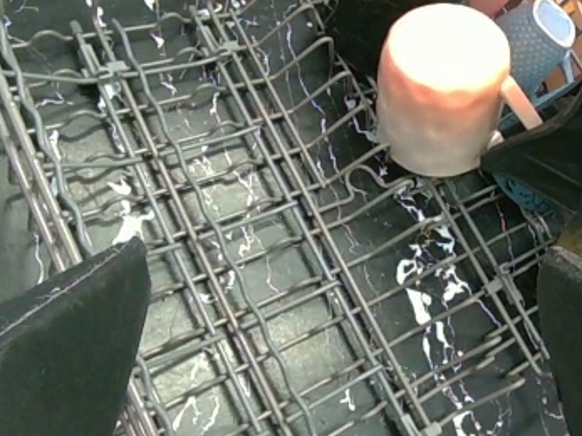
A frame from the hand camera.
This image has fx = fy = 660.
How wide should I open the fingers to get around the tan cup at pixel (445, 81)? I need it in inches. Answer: Around 3.6 in.
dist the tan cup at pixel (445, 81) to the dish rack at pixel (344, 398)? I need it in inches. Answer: Around 8.0 in.
